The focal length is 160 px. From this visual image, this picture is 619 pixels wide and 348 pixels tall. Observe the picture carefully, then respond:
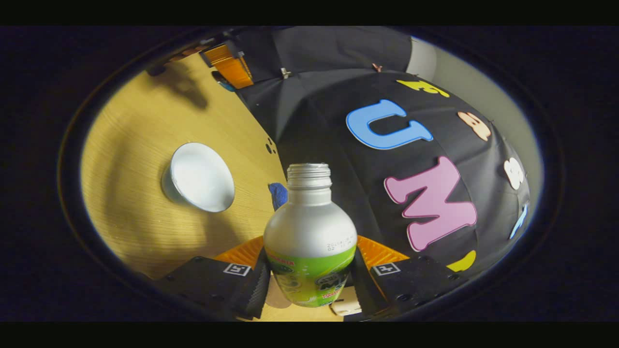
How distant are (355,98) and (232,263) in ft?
2.42

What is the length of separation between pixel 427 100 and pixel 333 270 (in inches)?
33.77

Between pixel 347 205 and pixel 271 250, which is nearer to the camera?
pixel 271 250

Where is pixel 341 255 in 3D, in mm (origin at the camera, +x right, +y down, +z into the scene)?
(20, 57, 86)

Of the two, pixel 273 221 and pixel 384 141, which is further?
pixel 384 141

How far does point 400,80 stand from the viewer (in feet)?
1.91

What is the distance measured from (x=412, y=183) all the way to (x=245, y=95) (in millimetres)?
795

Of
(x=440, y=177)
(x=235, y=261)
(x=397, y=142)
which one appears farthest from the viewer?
(x=397, y=142)

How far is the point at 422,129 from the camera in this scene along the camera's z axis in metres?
0.49

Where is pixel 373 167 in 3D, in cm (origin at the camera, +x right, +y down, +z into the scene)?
(22.6, -4.3, 52.3)

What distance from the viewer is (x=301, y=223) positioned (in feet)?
0.29

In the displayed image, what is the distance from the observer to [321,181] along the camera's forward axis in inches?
3.84

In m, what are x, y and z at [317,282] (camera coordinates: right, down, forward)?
(0.005, 0.085, 0.087)

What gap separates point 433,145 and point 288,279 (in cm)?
67.0

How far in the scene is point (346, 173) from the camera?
557 millimetres

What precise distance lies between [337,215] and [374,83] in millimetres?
819

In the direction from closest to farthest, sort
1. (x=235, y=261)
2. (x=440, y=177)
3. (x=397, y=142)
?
(x=235, y=261) → (x=440, y=177) → (x=397, y=142)

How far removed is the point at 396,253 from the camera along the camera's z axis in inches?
3.51

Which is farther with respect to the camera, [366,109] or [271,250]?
[366,109]

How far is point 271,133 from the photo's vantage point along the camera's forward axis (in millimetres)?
629

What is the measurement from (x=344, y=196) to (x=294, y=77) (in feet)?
1.95

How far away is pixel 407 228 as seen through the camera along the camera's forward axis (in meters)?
0.41

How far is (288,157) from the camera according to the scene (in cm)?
64.9
